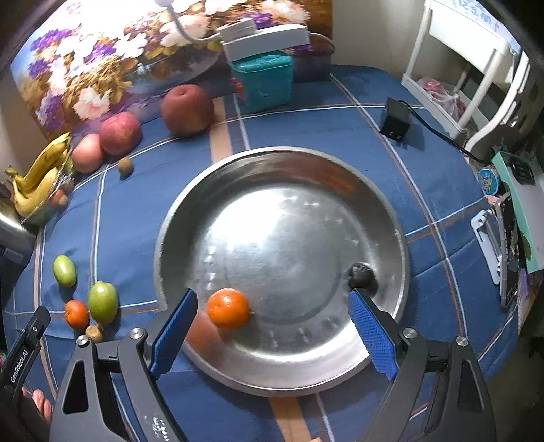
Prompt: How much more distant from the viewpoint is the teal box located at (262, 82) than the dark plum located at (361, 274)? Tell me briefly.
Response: Just about 5.5 cm.

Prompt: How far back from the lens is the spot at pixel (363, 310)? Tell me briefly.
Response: The camera is 9.2 cm from the spot at pixel (363, 310).

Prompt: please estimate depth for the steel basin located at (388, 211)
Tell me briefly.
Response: It's roughly 17.5 cm from the lens.

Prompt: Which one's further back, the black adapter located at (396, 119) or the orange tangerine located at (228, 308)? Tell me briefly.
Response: The black adapter is the more distant one.

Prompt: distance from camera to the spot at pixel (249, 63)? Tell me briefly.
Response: Estimated at 20.0 cm.

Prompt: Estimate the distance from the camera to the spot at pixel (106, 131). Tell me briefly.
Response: The spot at pixel (106, 131) sits about 21.7 cm away.

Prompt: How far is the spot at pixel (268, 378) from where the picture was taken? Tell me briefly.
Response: The camera is 14.1 cm from the spot at pixel (268, 378).

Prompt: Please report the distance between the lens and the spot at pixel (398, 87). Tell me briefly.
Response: The spot at pixel (398, 87) sits about 31.1 cm away.

